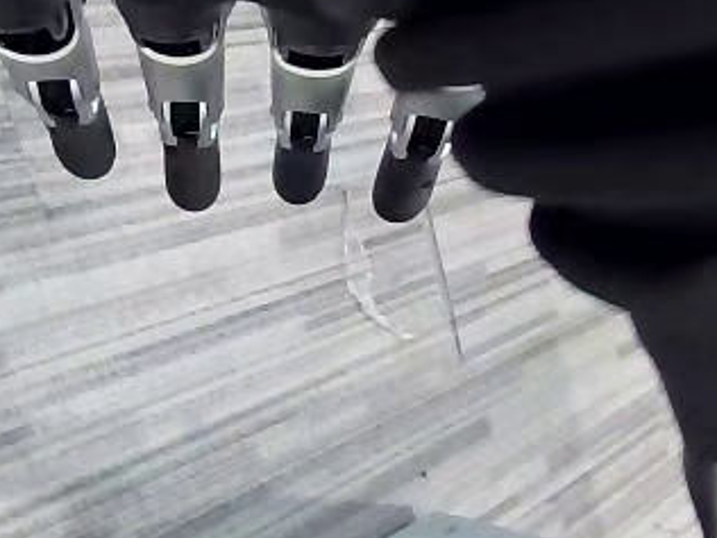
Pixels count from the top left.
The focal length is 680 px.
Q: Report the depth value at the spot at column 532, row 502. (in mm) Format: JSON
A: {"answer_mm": 923}
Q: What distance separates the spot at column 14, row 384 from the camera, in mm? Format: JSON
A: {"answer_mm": 565}
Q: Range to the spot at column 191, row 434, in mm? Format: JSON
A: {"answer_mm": 648}
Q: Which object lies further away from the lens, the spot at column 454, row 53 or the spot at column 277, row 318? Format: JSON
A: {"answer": "spot at column 277, row 318"}
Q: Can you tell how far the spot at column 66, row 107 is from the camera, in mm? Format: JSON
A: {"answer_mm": 150}
